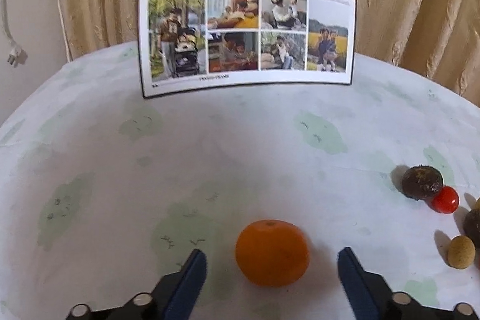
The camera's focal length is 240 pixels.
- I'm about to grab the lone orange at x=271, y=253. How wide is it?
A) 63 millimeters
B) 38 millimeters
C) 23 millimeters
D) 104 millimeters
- B
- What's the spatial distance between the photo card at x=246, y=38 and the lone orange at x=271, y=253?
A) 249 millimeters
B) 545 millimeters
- A
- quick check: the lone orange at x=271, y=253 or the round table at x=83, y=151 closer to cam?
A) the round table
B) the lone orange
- B
